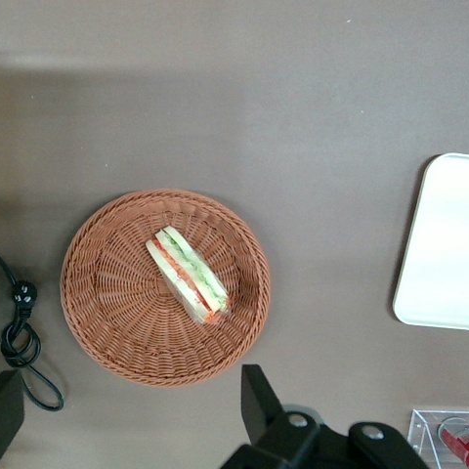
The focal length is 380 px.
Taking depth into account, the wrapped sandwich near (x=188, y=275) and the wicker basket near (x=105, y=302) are 0.165 m apart.
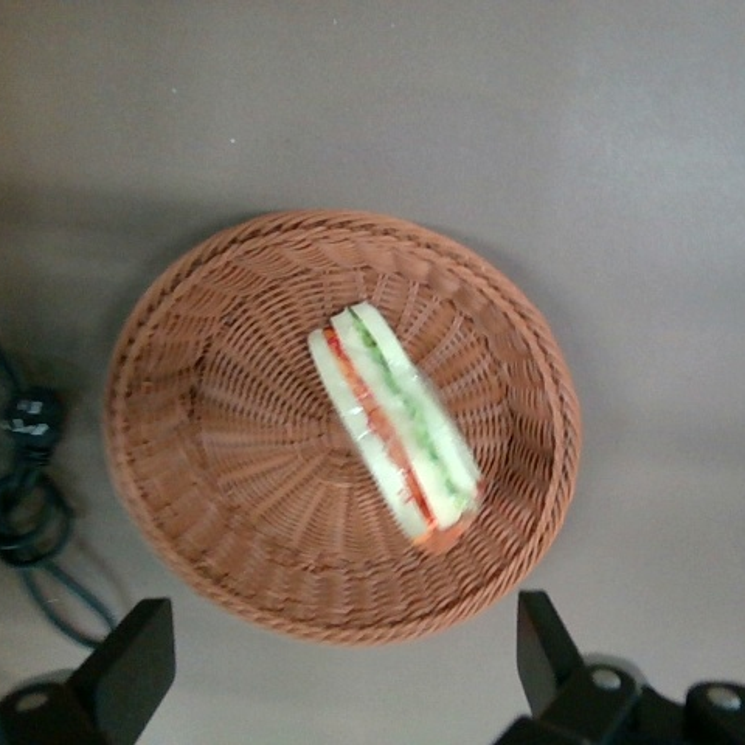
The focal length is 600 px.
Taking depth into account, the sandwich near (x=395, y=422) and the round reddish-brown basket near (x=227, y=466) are 0.163 m apart.
